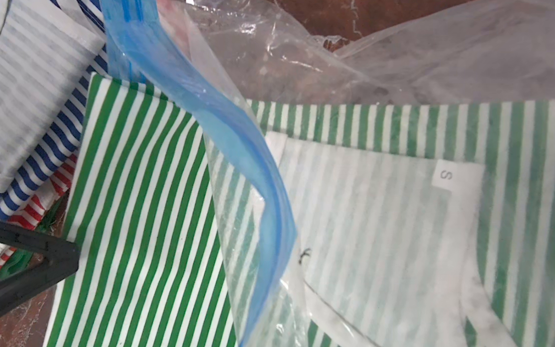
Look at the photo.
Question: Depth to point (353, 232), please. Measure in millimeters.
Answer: Approximately 212 millimeters.

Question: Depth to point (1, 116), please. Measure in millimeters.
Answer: Approximately 227 millimeters.

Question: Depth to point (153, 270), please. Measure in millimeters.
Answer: Approximately 210 millimeters.

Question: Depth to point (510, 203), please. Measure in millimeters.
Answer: Approximately 203 millimeters.

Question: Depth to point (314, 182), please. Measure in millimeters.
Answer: Approximately 219 millimeters.

